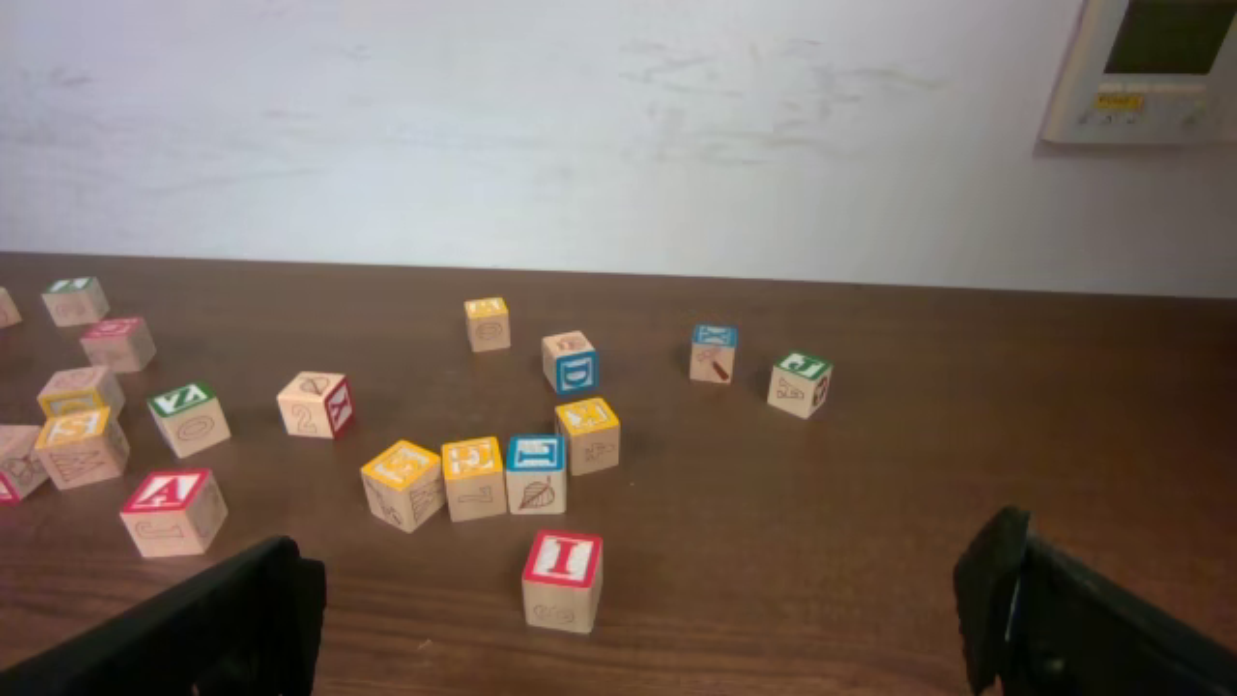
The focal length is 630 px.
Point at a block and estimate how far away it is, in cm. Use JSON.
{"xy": [565, 557], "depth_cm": 27.7}
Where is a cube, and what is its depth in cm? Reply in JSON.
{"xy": [401, 476], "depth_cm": 32.0}
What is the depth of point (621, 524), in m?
0.33
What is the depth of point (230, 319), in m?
0.53
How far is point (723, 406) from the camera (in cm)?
42.9
